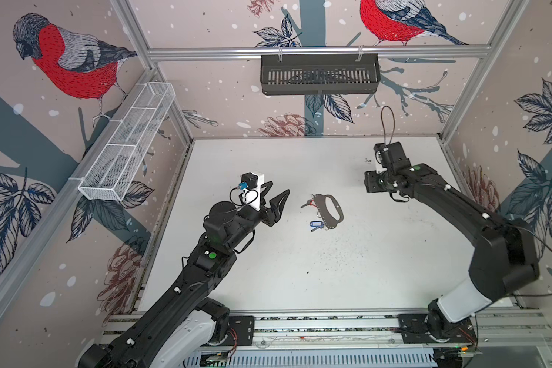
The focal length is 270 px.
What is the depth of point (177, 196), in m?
1.061
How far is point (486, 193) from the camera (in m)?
0.993
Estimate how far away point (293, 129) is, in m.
1.273
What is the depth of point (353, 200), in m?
1.049
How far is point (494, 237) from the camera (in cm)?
44.6
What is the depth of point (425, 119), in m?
1.225
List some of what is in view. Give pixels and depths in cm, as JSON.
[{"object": "black hanging wire basket", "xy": [301, 74], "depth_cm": 110.7}]
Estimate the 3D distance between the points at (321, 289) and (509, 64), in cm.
102.2
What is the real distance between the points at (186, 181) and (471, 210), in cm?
100.1
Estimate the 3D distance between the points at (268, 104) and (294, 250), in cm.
61.8
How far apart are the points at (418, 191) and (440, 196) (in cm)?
5.6
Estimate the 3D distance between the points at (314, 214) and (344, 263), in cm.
20.3
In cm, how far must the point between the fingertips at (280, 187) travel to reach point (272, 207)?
8.4
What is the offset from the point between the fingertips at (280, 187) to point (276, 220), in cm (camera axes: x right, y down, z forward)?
-0.4, 7.8, -5.5
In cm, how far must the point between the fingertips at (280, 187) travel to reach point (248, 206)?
11.1
